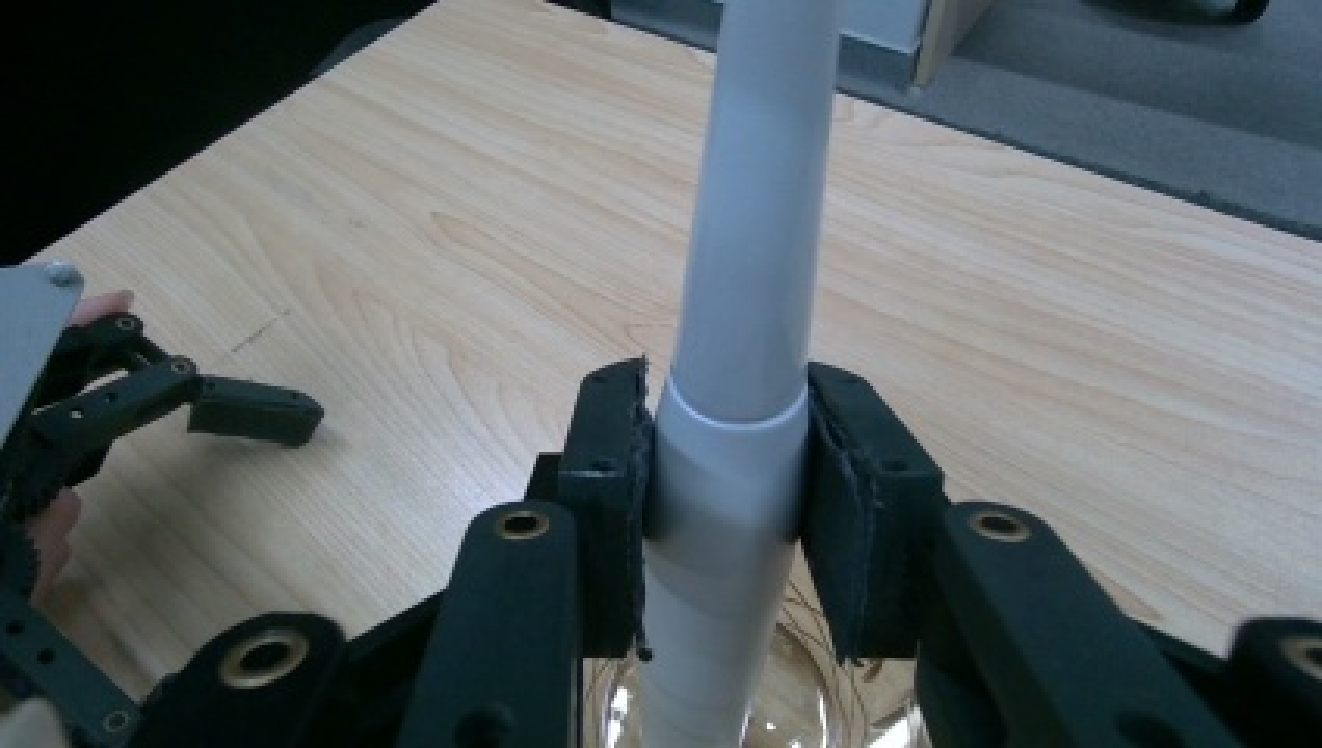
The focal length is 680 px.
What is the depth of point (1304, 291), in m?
0.259
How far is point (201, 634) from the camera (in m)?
0.219
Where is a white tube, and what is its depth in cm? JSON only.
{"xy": [749, 375], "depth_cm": 8.1}
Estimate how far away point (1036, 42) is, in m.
1.332
